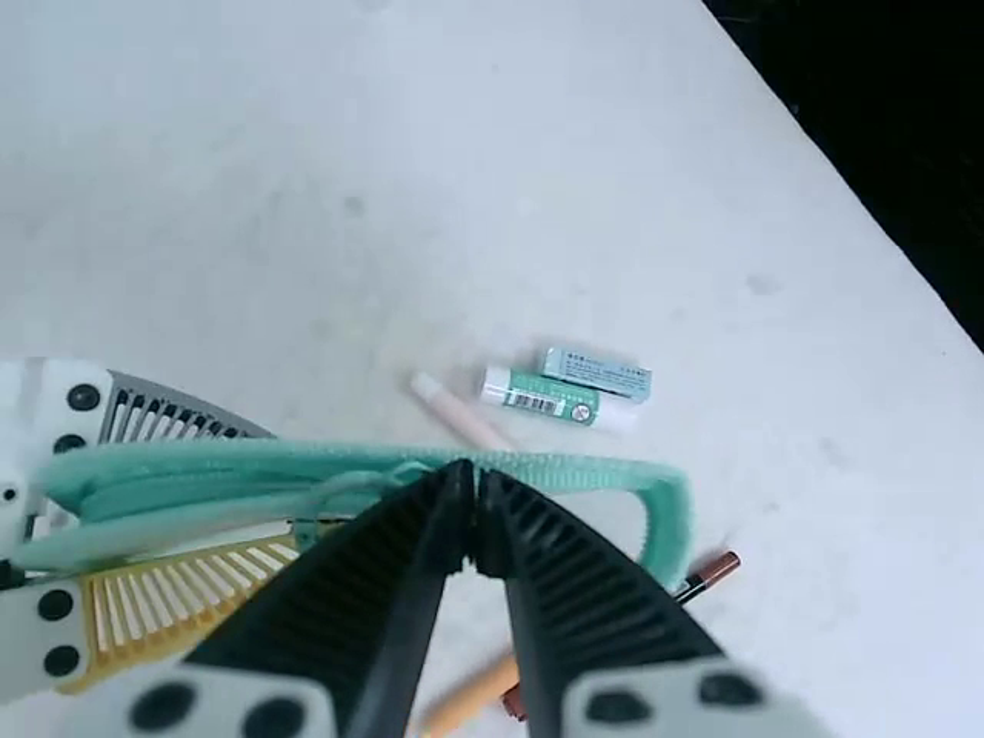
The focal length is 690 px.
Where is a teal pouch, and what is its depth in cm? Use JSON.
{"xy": [142, 498], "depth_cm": 14.5}
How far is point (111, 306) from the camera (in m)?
0.317
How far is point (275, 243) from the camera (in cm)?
34.0
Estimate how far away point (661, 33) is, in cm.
41.0
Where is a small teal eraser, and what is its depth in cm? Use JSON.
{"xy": [565, 365], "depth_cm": 34.4}
